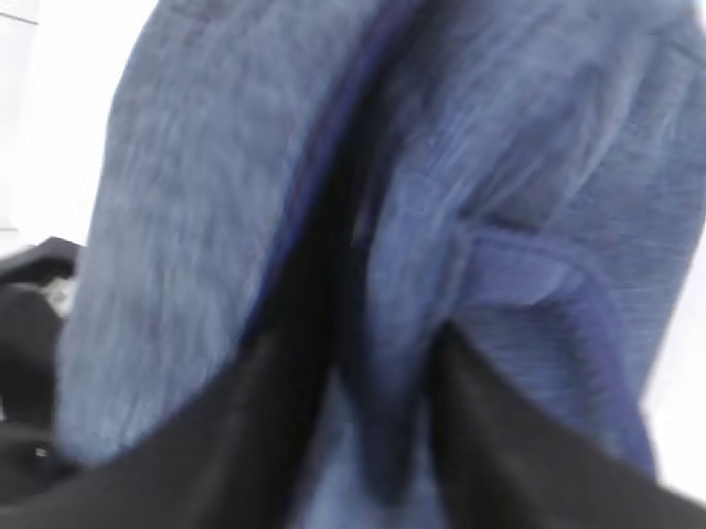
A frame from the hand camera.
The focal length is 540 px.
Let me know the depth of the surface at 467,509. (in millimeters) Leave out the unit. Answer: 85
how far is the surface at 212,496 from the surface at 13,150 in real life
(in millimeters) Leave out the unit. Answer: 718
Of the surface at 42,119 and the surface at 212,496, which one is farther from the camera? Answer: surface at 42,119
Estimate the real-world distance between the surface at 13,234 and the surface at 60,101. (in millimeters) Leave out the unit. Answer: 187
Compute the depth of the surface at 559,467 in camera coordinates. (in millimeters) Leave out the unit. Answer: 67
What is the distance between the camera and the surface at 60,101, in millimeters? Leave out the unit. Answer: 576
what is distance of the surface at 13,150 to the camera
(in millimeters) Leave out the unit. Answer: 651
